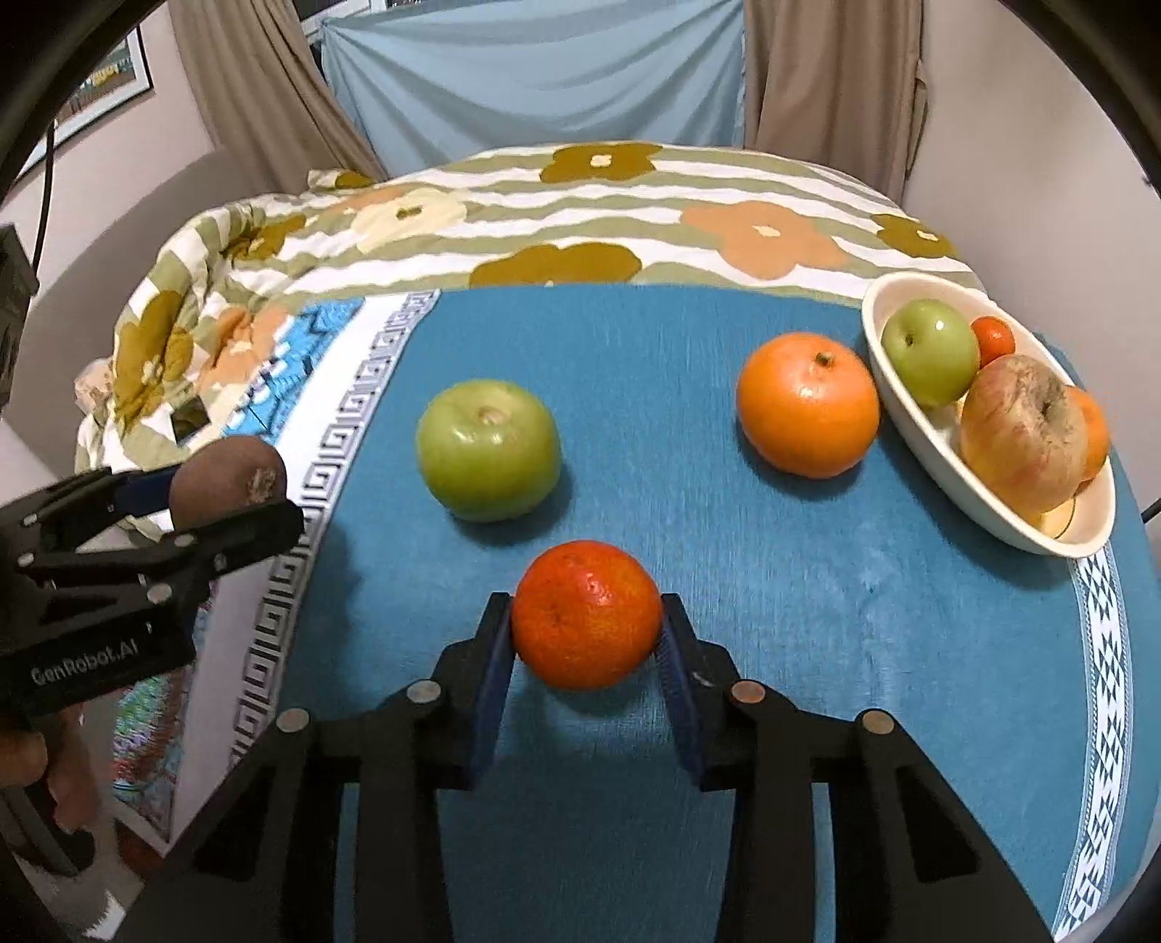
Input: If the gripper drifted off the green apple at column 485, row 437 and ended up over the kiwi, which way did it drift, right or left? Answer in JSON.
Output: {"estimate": "left"}
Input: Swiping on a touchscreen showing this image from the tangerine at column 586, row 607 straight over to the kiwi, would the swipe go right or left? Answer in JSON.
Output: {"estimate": "left"}
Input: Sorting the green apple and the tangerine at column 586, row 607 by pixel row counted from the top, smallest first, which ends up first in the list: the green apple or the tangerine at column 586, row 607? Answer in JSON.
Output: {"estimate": "the green apple"}
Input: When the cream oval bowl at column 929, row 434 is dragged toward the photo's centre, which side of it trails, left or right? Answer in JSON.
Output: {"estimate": "right"}
